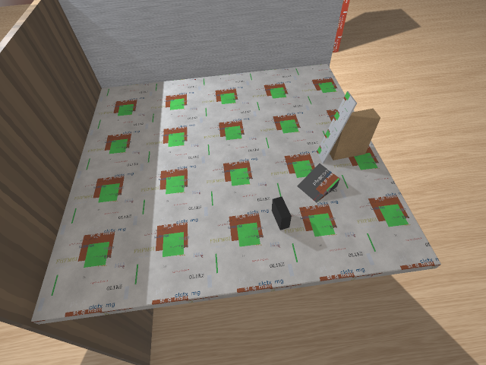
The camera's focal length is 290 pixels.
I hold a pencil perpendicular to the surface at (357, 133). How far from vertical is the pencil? ~90°
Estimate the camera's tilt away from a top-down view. ~38°
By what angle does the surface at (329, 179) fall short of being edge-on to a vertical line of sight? ~67°
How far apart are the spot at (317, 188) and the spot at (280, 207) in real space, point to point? ~15 cm
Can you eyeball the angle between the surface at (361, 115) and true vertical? ~90°
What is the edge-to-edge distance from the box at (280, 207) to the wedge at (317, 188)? ~9 cm
